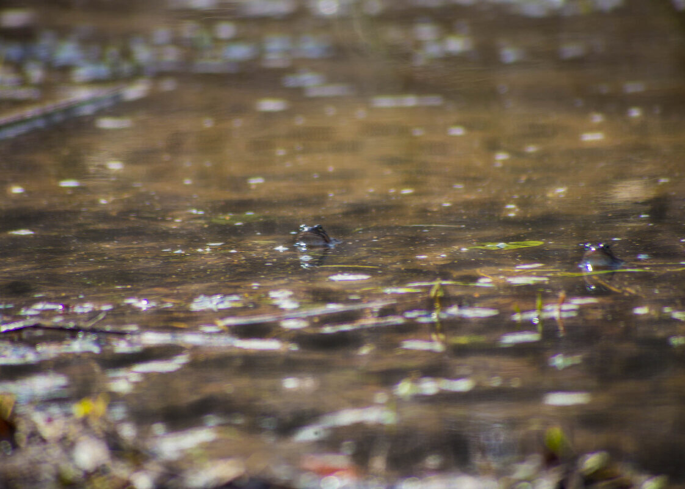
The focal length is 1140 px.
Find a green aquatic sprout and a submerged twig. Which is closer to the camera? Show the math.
Green aquatic sprout: at (506, 245), depth ≈ 79.1 cm
Submerged twig: at (559, 314), depth ≈ 68.4 cm
Depths: 68.4 < 79.1
Answer: submerged twig
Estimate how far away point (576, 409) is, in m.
0.594
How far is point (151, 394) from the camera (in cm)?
60.9
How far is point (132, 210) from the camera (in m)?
0.891
